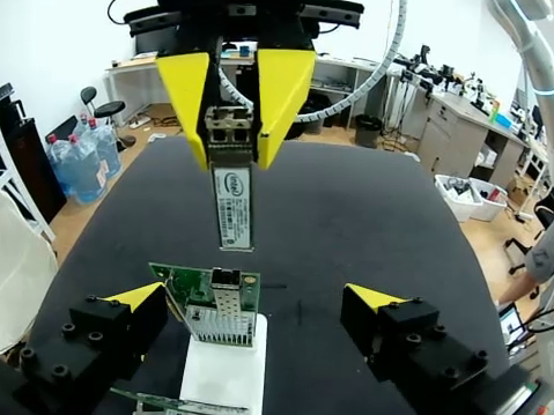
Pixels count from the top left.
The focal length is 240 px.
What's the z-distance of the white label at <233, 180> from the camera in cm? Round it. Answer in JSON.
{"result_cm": 11}
